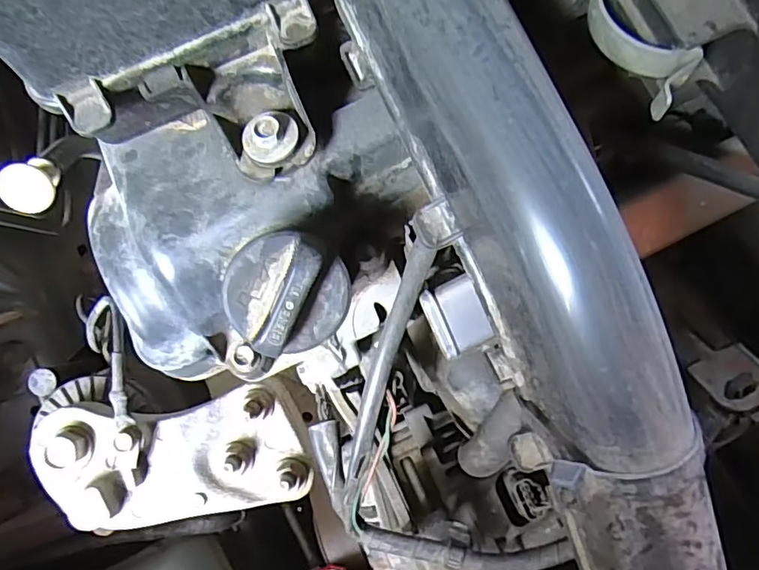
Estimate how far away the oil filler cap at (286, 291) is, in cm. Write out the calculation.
Edges: (222, 293), (349, 293)
Physical size ≈ 4.7 cm
Size in the image = 349 - 222 = 127 px
Focal length ≈ 550 px
Depth = focal length * physical size / size in the image = 550 * 4.7 / 127 = 20.4 cm
